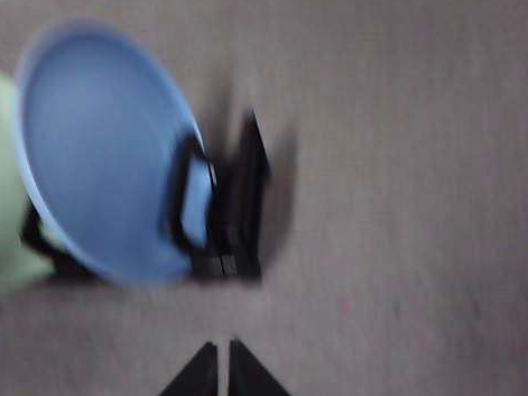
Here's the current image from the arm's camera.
The blue plate at (105, 150) appears at a camera distance of 15.2 inches.
Centering the tool tip on the blue plate at (105, 150) calls for a sideways translation of 3.5 inches to the left.
